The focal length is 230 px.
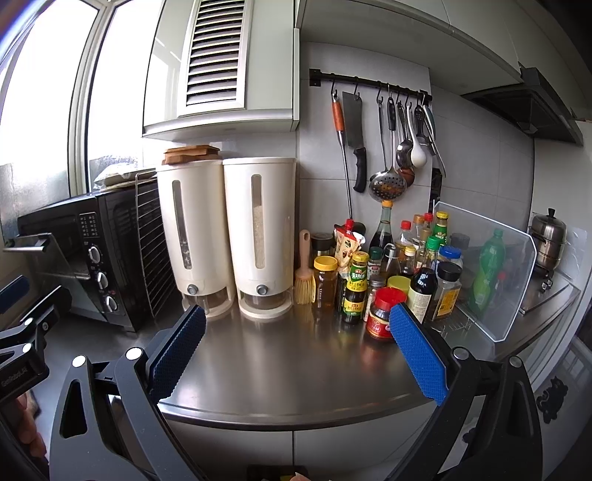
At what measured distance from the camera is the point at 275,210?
1.540ft

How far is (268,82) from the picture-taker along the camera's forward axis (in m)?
0.453

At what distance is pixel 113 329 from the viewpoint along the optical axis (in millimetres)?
434

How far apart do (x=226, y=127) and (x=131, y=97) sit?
532 mm

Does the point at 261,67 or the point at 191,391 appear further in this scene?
the point at 261,67

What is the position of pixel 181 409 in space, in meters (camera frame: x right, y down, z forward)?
(-0.201, 0.293, 0.283)

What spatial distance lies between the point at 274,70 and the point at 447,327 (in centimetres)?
79.5

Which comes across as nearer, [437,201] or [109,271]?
[109,271]

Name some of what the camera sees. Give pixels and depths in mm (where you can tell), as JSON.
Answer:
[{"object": "steel pot", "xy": [548, 237]}, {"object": "clear splash guard", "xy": [492, 274]}, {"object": "red-lidded sauce jar", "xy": [381, 315], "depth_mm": 440}]

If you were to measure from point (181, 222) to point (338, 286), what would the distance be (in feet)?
1.352

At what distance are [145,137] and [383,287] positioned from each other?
726mm

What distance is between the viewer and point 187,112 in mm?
458

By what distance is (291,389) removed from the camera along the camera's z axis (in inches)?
14.02

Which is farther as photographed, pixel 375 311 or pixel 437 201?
pixel 437 201

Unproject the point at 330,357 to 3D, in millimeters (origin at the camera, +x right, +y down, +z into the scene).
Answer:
(74, 241, 431)

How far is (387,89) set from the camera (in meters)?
0.519

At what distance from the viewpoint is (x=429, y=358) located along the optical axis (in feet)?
0.221

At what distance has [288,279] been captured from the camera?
56.0cm
